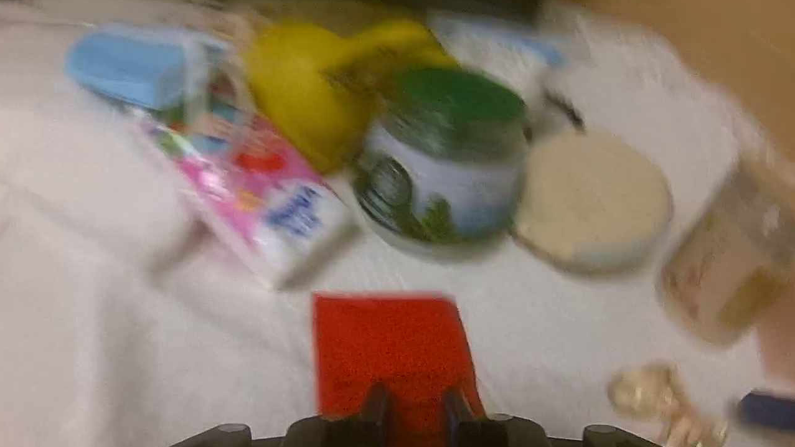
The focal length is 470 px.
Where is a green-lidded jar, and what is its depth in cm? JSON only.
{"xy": [437, 181], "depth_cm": 20.1}
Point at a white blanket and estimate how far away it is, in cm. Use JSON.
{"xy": [85, 330], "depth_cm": 15.4}
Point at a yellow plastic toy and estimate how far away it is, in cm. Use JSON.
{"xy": [313, 79], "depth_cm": 21.3}
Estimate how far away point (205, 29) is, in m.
0.208
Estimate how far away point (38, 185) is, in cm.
19.0
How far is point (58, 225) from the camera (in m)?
0.183
